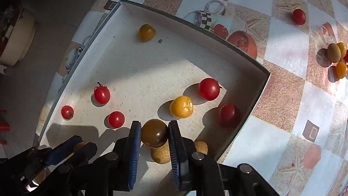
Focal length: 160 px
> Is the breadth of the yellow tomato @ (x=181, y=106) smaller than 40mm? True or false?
True
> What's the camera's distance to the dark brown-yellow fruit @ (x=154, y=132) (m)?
0.111m
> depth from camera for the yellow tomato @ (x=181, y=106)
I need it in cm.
15.2cm
